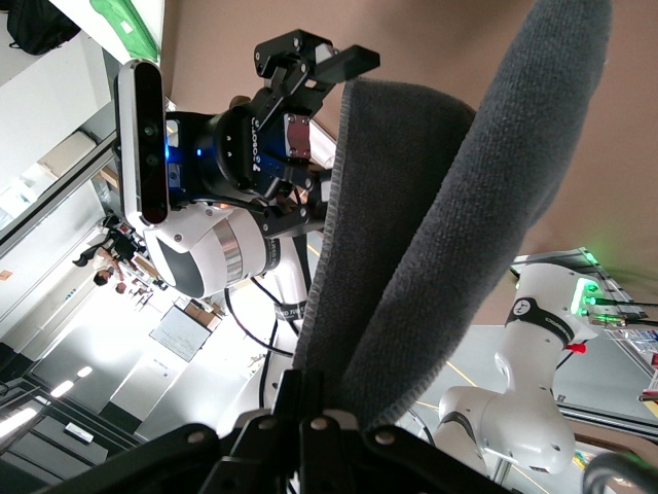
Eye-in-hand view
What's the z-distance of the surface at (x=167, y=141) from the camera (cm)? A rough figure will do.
31 cm
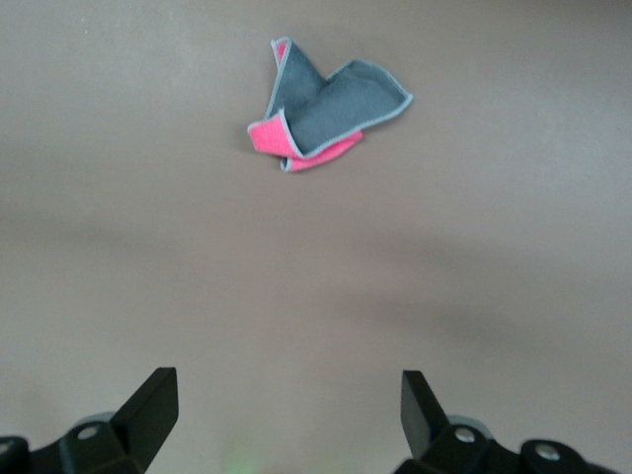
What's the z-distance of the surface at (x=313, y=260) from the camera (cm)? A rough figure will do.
52 cm
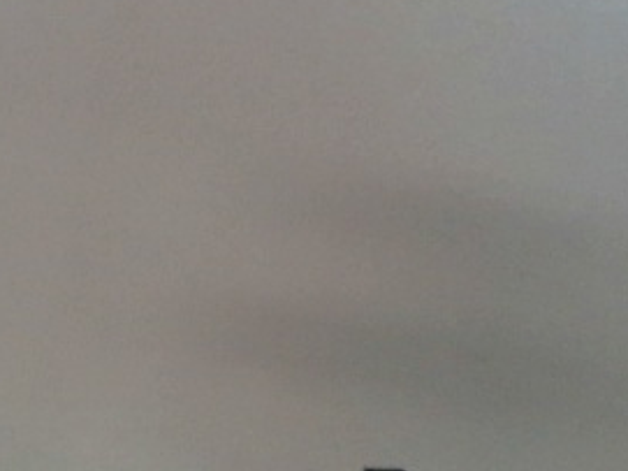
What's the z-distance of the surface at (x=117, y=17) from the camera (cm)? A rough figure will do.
52 cm
